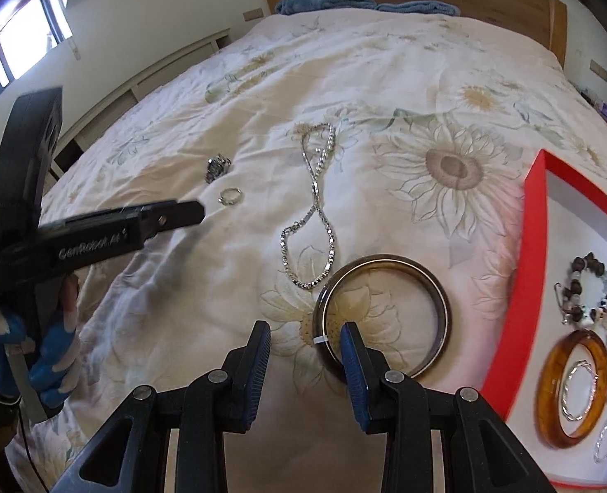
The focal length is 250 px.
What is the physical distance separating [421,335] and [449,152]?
0.157 metres

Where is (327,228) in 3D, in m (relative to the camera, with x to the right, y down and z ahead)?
(0.016, -0.012, 0.168)

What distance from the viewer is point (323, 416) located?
0.359 feet

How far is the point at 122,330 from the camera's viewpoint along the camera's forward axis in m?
0.159

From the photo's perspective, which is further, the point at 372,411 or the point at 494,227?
the point at 494,227

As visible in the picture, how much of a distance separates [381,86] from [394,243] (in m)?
0.264

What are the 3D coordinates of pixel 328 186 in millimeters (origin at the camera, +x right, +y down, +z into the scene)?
(19, -47, 192)

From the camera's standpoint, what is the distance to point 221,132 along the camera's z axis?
261mm

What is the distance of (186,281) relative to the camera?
0.573 ft

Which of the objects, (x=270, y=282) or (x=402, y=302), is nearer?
(x=402, y=302)

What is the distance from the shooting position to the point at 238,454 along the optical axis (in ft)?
0.339

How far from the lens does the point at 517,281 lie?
10.6cm

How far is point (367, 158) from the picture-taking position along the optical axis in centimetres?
19.2

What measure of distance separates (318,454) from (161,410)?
85mm

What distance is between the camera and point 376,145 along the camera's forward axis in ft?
0.653

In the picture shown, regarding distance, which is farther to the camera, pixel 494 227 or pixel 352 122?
pixel 352 122

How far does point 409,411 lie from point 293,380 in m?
0.079

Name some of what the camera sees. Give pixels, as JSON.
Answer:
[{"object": "beaded bracelet", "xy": [587, 287]}, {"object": "amber bangle", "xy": [572, 388]}]
